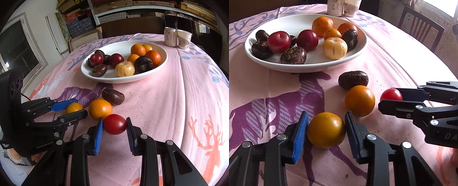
measured distance the yellow orange seen at (326, 130) to the cloth seen at (249, 83) - 0.148 m
the yellow orange seen at (326, 130) depth value - 0.099 m
the cloth seen at (249, 83) depth - 0.146 m
the spot at (311, 51) z-depth - 0.207 m
depth reading for the spot at (398, 90) - 0.143 m
